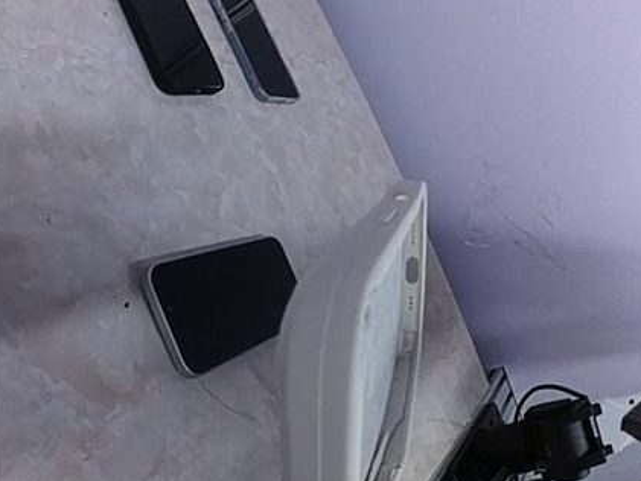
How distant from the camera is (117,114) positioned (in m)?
0.340

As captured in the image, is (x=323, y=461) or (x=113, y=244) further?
(x=113, y=244)

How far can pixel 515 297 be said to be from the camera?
75.5cm

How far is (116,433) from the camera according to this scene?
248 mm

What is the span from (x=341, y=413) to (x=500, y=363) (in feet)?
2.538

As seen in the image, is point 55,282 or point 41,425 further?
point 55,282

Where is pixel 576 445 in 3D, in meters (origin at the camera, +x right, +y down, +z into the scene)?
(0.269, 0.212, 0.492)

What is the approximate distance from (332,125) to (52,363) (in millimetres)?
454

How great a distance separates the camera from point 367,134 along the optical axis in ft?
2.287

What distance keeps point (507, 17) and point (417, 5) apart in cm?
14.4

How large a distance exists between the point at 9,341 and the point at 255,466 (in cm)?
16.9

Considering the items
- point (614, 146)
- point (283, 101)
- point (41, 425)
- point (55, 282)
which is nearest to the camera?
point (41, 425)

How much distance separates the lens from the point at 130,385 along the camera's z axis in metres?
0.268

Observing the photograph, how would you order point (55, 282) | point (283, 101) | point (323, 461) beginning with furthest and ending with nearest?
point (283, 101), point (55, 282), point (323, 461)

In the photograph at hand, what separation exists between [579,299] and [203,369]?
59.6cm

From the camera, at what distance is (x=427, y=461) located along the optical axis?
486mm

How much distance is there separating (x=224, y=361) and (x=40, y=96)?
0.657ft

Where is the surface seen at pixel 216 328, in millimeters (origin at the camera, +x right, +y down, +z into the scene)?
(-65, 55, 330)

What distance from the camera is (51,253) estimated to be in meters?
0.259

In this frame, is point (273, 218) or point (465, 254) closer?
point (273, 218)

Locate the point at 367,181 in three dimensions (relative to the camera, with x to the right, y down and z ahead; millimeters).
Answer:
(56, -69, 632)

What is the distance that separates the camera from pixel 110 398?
0.254 m

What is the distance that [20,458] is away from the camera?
201 mm
